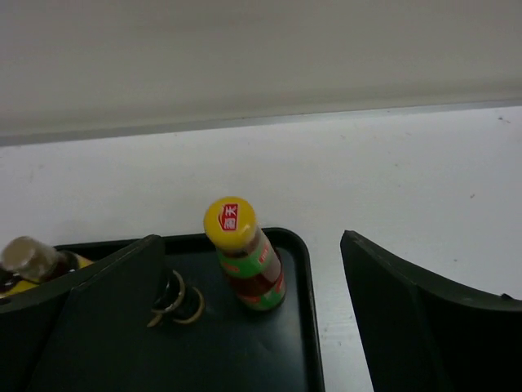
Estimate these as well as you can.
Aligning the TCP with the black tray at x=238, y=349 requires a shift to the left.
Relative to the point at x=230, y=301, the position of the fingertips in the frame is higher.
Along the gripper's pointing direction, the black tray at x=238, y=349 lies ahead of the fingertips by 0.6 in.
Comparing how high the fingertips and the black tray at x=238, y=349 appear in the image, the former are higher.
